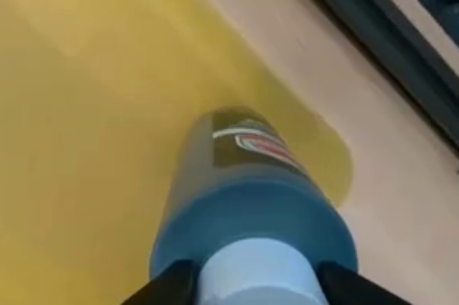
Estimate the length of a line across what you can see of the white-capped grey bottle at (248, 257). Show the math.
True size ~ 3.7 cm
Edges: (157, 236), (314, 273)
Size in pixels = sqrt((314 - 157)**2 + (273 - 236)**2) = 161 px
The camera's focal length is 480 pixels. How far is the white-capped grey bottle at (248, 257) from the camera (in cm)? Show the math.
Depth = focal length * true size / size in pixels = 480 * 3.7 / 161 = 11.0 cm
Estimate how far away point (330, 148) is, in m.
0.248
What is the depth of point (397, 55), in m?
0.224
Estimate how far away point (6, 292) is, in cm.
25.0
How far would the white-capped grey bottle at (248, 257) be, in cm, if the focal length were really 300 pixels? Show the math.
Depth = focal length * true size / size in pixels = 300 * 3.7 / 161 = 6.9 cm
